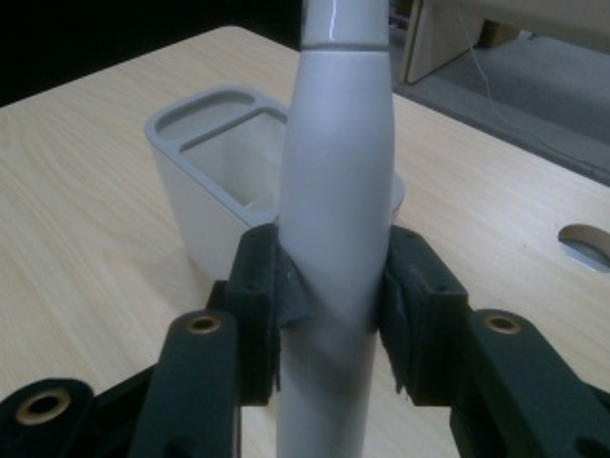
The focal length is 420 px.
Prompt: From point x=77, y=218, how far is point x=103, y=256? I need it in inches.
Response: 2.2 in

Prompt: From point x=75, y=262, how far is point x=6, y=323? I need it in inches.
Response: 2.4 in

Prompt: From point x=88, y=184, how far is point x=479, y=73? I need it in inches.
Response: 75.4 in

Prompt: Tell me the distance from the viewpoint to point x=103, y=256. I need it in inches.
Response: 12.4 in

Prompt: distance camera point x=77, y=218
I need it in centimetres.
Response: 34.3 cm

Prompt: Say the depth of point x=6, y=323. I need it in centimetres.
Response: 27.5 cm

